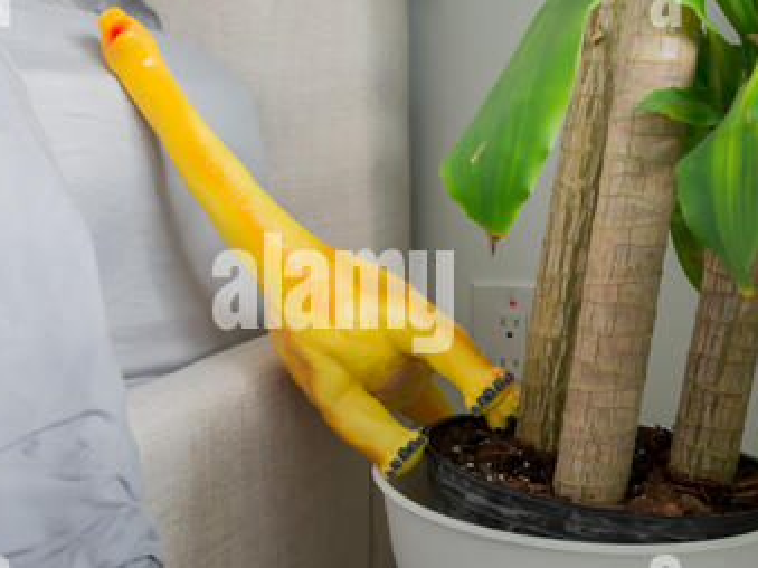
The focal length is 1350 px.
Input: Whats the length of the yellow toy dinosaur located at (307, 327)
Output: 0.443 meters
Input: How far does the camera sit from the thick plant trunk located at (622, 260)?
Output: 0.921 meters
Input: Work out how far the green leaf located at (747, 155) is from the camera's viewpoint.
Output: 0.815 meters
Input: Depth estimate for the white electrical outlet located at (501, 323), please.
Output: 1.333 meters
